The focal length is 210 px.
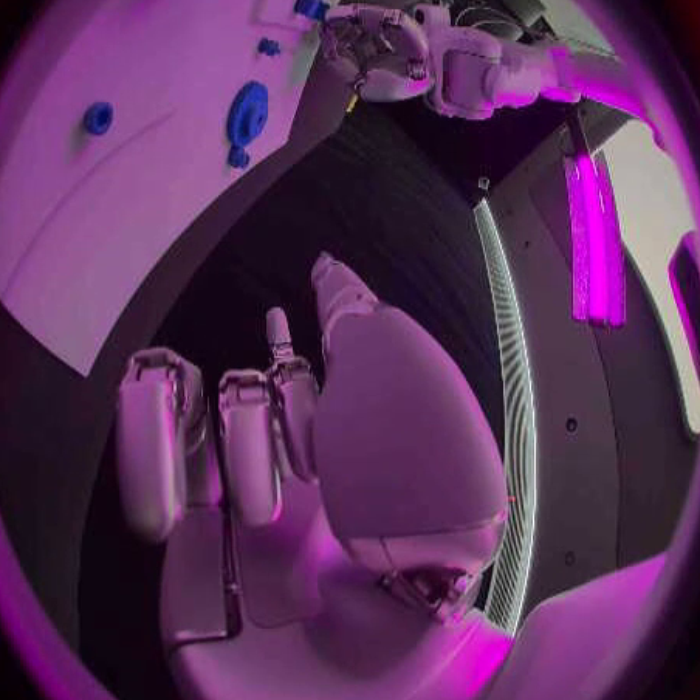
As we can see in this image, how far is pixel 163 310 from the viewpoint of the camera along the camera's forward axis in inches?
7.69

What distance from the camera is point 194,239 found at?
0.203m

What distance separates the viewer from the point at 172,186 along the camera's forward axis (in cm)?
11.7

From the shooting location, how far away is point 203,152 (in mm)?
131

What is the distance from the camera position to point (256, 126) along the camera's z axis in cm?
15.7

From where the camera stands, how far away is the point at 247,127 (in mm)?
150

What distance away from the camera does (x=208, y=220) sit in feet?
0.702

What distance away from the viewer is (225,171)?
0.593ft

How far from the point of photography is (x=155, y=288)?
6.46 inches
